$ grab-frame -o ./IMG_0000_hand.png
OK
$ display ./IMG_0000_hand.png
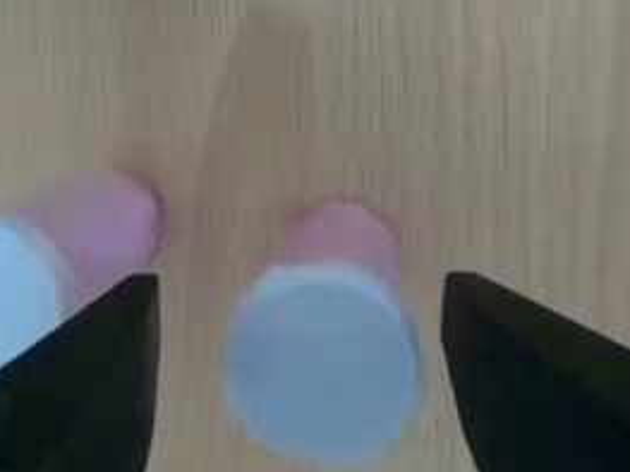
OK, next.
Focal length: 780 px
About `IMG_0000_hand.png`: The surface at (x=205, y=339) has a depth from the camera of 17.4 centimeters.
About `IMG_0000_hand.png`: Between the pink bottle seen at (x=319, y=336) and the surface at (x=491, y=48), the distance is 7.9 centimeters.
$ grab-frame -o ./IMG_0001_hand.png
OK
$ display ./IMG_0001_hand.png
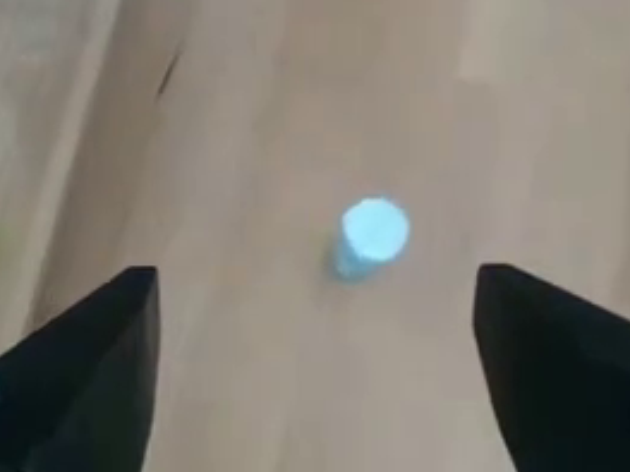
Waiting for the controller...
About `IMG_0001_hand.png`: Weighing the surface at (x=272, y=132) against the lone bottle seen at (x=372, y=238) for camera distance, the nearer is the lone bottle seen at (x=372, y=238).
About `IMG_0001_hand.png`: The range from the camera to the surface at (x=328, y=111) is 39.5 centimeters.
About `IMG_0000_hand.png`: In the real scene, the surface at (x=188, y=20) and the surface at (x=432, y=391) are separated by 9.4 centimeters, point to point.
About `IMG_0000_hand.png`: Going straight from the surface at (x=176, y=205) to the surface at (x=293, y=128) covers 3.1 centimeters.
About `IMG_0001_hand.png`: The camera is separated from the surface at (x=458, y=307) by 38.1 centimeters.
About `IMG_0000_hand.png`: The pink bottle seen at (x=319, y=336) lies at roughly 10.3 centimeters from the camera.
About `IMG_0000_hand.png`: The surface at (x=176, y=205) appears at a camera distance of 16.8 centimeters.
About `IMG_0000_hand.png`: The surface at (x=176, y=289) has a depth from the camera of 17.2 centimeters.
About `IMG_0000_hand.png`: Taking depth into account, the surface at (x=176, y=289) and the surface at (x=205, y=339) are 1.3 centimeters apart.
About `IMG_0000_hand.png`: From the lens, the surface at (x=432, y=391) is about 17.1 centimeters away.
